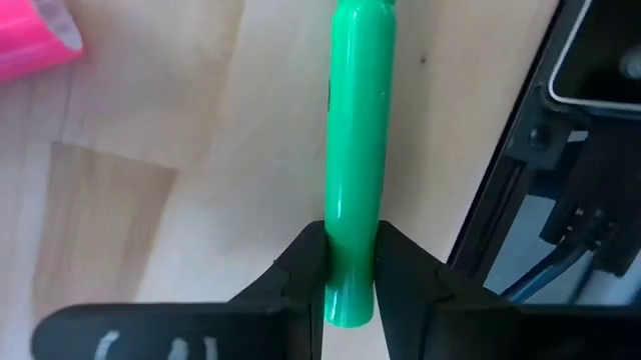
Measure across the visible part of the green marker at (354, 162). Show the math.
Actual size ≈ 1.4 cm
Opposite edges: (327, 160), (384, 165)
Size in pixels = √((384 − 327)² + (165 − 160)²) = 57 px
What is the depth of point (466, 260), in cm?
10.2
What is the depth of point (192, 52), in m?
0.068
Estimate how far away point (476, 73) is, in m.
0.080
